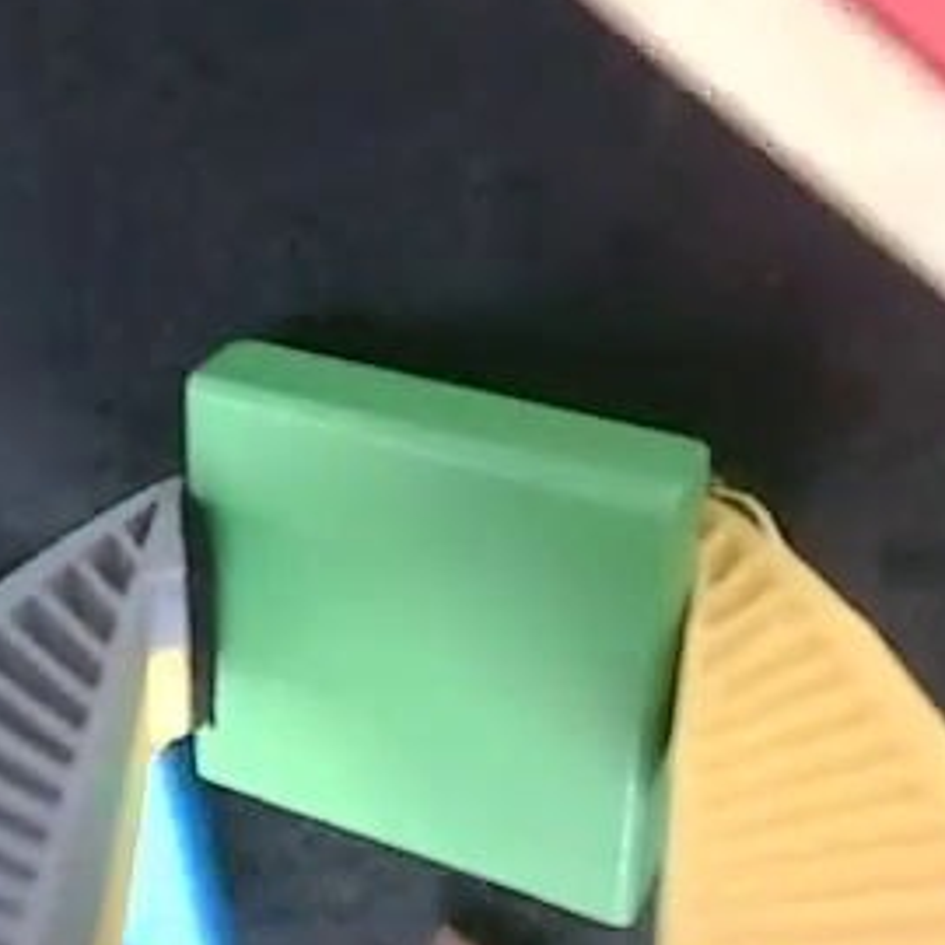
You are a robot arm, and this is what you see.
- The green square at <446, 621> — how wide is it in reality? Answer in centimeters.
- 3.3cm.
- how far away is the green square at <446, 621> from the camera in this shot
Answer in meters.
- 0.109m.
